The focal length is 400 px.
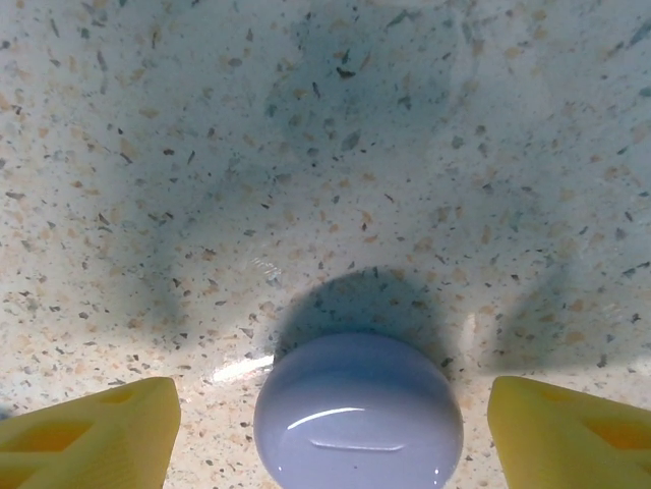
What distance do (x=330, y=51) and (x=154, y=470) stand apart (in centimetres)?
9.1

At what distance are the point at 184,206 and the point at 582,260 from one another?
3.45 inches

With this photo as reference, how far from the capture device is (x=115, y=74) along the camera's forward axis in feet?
0.259

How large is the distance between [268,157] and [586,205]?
0.216ft

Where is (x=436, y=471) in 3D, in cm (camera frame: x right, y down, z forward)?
(2.5, 5.0, 8.9)

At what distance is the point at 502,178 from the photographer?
8.0cm

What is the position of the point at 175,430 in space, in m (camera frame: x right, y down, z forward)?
(-0.036, 0.043, 0.093)

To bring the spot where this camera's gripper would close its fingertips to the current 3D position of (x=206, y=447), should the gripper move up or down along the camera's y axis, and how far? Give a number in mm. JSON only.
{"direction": "down", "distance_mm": 25}

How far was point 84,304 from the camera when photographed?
10.2cm

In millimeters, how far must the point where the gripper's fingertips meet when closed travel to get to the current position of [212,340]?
34

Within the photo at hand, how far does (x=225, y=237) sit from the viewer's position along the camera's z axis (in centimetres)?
9.1

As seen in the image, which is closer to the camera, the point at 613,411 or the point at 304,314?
the point at 613,411

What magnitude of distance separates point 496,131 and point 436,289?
0.118 ft

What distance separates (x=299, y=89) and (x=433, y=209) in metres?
0.036

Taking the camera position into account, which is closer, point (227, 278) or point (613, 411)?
point (613, 411)

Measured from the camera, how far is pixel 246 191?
86 mm

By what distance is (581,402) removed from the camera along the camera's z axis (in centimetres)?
7.4

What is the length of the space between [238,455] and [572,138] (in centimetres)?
12.0

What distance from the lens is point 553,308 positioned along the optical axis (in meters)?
0.090

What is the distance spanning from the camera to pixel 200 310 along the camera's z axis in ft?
0.326

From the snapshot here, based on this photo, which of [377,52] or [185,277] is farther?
[185,277]

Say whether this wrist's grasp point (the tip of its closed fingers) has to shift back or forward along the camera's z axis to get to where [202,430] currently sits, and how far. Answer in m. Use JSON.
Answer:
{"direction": "forward", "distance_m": 0.023}

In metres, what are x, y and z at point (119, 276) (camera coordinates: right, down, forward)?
(-0.051, 0.007, 0.098)

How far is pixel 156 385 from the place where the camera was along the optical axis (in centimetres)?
8.5

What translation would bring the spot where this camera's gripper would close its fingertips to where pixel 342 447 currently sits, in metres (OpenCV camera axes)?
(0.002, 0.009, -0.006)
